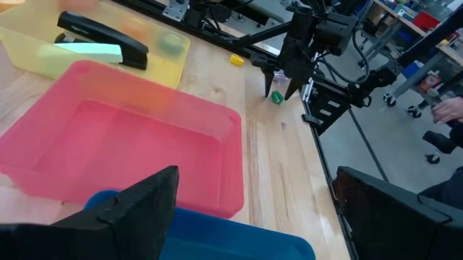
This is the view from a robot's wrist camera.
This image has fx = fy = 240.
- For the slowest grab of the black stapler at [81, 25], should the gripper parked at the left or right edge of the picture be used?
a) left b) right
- b
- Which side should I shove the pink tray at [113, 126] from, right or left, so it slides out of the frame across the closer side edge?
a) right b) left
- a
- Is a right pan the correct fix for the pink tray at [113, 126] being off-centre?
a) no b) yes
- a
